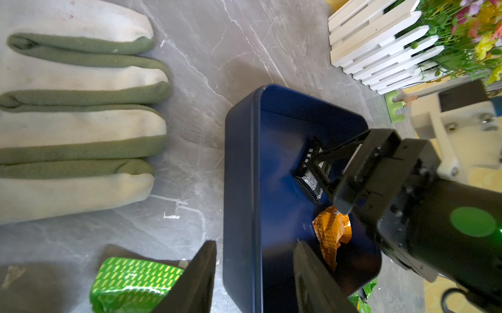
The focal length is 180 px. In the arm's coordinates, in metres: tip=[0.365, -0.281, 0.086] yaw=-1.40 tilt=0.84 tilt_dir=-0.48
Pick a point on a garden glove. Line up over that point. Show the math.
Garden glove: at (81, 122)
Going straight down, the gripper lands at: (203, 223)
Gap right in the image ≈ -0.090 m
Gap up in the image ≈ 0.072 m
Image right, in the arm's axes = (cos(yaw), sin(yaw)) = (cos(-1.40), sin(-1.40)) = (0.170, -0.985)
Image up, in the arm's axes = (-sin(yaw), cos(yaw)) = (0.985, 0.170)
Move = gap right × image right + gap up × image up = -0.090 × (0.170, -0.985) + 0.072 × (0.985, 0.170) = (0.056, 0.101) m
New position = tip + move = (0.365, -0.281) + (0.056, 0.101) = (0.421, -0.180) m
Distance to move = √(0.056² + 0.101²) = 0.115 m
Lined up before the move (within 0.02 m)? 0.115 ≥ 0.02, so no
